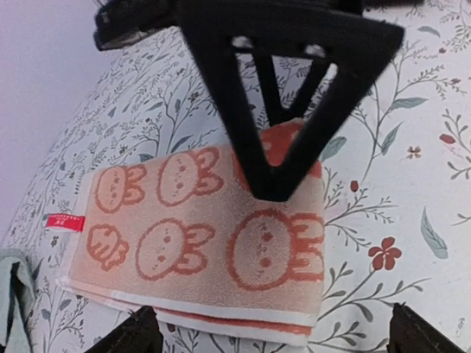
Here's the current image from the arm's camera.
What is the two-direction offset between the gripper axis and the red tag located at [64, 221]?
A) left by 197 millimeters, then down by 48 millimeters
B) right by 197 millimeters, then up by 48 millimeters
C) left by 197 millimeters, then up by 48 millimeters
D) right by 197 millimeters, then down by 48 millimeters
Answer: A
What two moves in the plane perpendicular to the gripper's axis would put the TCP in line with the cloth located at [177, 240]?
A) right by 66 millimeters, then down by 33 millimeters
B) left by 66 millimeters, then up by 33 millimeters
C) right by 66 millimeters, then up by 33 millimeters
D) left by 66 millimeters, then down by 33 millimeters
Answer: D
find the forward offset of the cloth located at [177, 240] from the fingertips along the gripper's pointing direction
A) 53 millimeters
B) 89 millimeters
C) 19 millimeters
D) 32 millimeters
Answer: B
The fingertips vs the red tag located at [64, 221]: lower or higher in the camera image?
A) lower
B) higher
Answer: A
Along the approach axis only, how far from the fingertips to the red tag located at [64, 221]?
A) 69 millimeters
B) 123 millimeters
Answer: B
